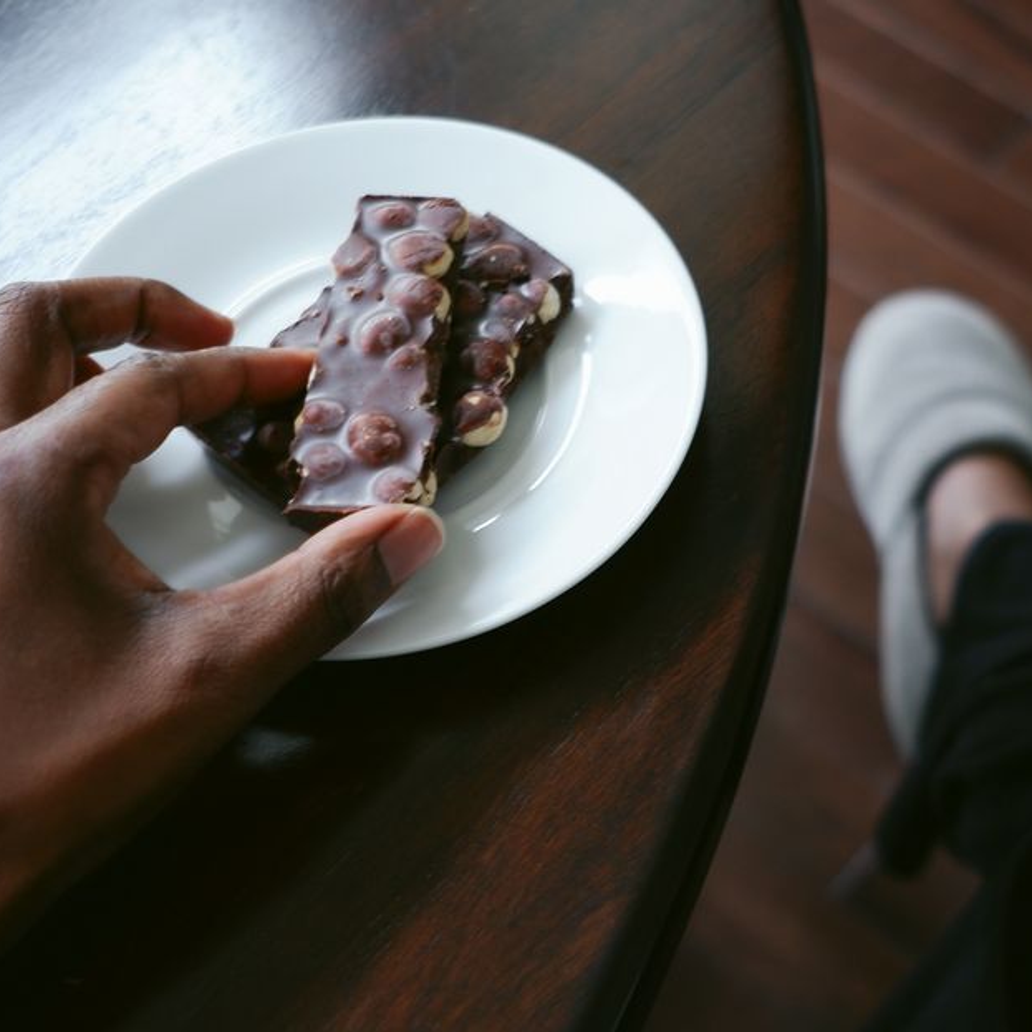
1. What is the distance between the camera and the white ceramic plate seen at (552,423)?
Around 17.6 inches.
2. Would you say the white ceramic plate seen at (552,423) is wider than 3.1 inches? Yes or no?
yes
